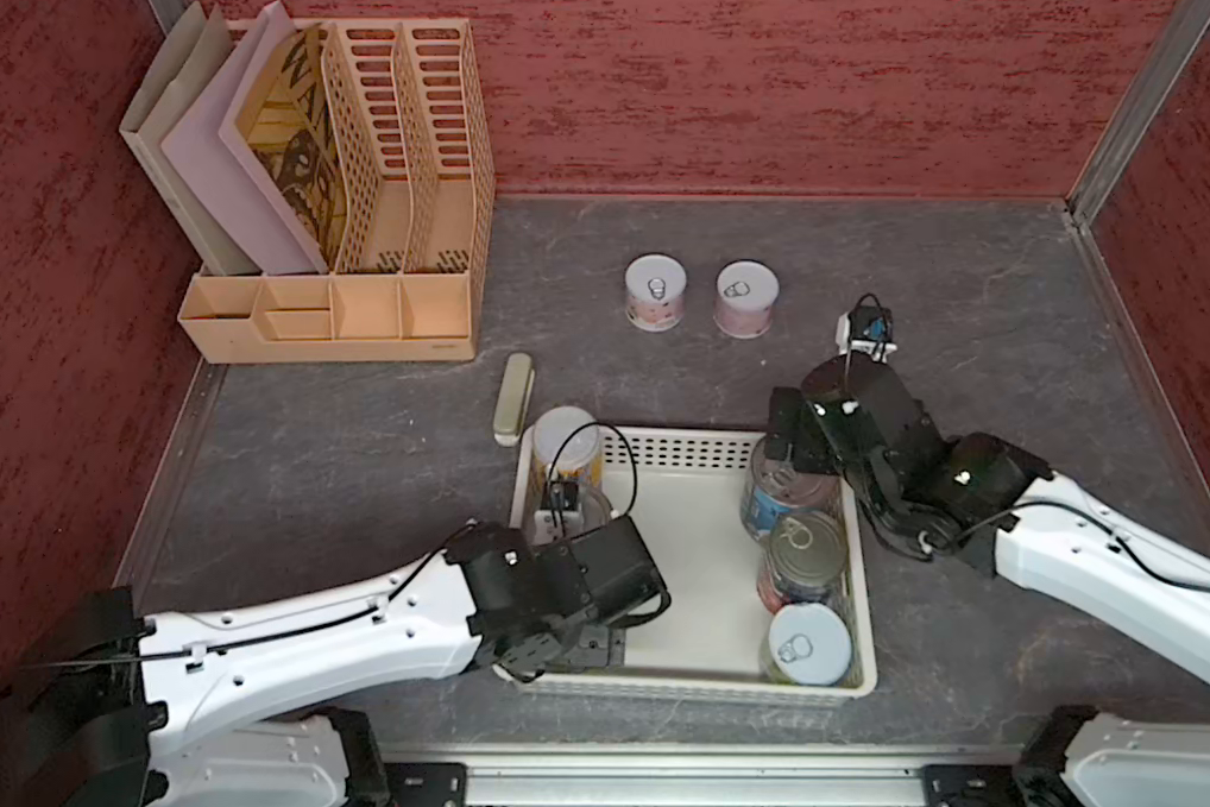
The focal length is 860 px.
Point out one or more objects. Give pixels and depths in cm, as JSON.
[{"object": "dark navy red can", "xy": [807, 560], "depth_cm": 80.1}, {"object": "beige file folder", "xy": [212, 247], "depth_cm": 99.1}, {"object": "yellow black patterned magazine", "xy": [291, 119], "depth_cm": 101.5}, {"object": "pink file folder", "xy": [206, 137], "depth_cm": 90.3}, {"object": "peach plastic desk organizer", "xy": [329, 187], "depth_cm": 108.0}]
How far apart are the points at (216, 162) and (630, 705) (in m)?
0.69
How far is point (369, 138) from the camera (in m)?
1.17
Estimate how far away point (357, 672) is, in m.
0.49
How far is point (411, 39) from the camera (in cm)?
105.9
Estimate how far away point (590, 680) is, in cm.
78.3
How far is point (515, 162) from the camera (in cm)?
122.4
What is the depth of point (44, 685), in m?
0.43
